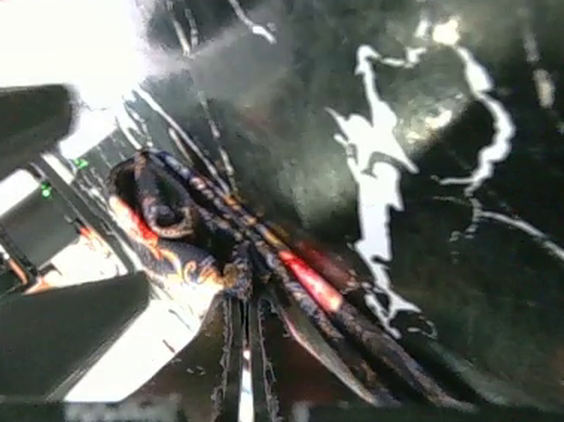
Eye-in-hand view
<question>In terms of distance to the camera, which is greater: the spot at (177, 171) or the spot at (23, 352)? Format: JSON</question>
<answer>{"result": "spot at (23, 352)"}</answer>
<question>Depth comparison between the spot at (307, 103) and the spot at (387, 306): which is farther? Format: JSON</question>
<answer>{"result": "spot at (387, 306)"}</answer>
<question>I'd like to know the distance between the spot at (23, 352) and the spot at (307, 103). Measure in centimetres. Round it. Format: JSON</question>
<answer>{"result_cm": 14}</answer>
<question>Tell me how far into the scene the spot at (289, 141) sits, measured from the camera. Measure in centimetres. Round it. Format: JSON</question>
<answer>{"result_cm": 9}</answer>
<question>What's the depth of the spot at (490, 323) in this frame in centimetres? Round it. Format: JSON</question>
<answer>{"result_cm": 8}</answer>
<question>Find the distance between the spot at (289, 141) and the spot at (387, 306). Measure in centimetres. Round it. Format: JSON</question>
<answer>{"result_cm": 4}</answer>
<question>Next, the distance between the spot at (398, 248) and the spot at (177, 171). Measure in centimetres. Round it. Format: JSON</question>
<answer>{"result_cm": 8}</answer>
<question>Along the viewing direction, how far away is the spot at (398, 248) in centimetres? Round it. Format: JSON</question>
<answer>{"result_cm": 9}</answer>
